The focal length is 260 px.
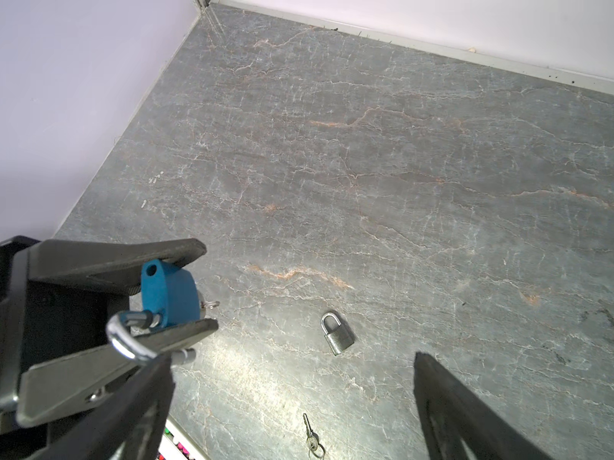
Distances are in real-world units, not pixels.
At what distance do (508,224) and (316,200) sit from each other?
271mm

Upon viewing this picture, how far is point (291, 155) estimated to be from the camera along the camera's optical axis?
46.3cm

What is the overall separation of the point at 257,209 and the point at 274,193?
0.136ft

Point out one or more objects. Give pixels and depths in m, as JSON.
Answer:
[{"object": "blue padlock", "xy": [168, 294], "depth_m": 0.135}, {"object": "key", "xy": [310, 436], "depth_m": 0.355}]

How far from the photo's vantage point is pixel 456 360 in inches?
13.62

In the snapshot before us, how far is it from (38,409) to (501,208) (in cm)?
48.3

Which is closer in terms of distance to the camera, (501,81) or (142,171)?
(501,81)

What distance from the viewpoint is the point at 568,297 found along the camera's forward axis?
34.0 centimetres

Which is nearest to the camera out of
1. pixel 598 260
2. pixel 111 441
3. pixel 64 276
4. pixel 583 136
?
pixel 111 441

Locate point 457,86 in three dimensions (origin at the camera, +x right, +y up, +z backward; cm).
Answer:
(24.7, 22.3, -43.4)

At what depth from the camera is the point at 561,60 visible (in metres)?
0.41

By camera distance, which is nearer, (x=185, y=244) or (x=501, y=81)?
(x=185, y=244)

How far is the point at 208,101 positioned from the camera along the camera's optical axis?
53.6 centimetres

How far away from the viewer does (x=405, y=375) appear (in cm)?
35.2

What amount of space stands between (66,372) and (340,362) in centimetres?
32.2

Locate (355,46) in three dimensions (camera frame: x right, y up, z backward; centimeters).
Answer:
(9.3, 33.2, -49.4)

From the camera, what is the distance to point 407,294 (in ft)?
1.23

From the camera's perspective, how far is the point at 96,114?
1.749 ft
